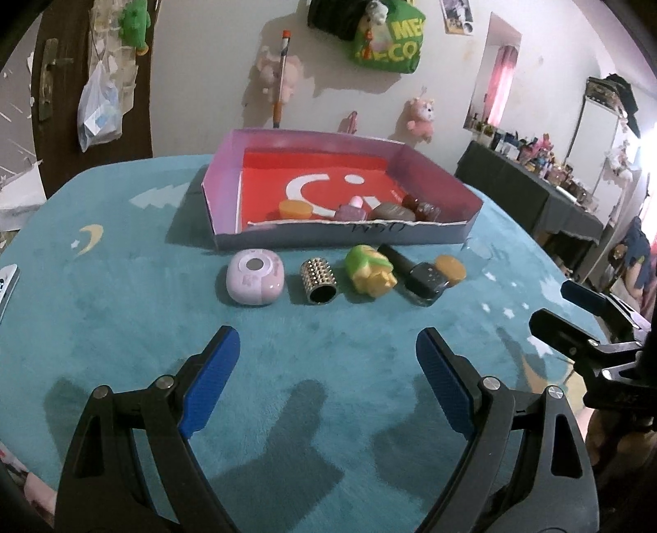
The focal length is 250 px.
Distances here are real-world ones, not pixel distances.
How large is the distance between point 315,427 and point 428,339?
0.281 ft

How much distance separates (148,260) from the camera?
0.655ft

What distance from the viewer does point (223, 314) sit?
0.577ft

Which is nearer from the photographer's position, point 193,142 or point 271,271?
point 271,271

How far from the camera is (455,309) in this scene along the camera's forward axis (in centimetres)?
21.7

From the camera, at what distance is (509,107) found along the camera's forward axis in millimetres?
1099

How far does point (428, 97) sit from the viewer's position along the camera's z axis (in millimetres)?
1082

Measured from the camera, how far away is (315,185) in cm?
36.1

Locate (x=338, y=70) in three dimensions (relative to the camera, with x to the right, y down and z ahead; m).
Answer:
(0.060, -0.910, 0.954)

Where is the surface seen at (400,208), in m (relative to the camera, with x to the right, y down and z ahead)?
(0.095, -0.067, 0.309)

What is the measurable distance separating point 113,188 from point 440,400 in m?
0.478

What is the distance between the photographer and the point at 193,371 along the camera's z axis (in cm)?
7.4

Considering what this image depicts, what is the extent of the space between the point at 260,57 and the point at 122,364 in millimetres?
1266

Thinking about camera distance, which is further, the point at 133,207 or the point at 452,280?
the point at 133,207

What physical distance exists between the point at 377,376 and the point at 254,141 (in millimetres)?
364

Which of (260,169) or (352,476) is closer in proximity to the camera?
(352,476)

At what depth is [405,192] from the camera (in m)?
0.392

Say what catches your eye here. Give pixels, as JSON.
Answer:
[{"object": "pink box", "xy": [221, 197]}]
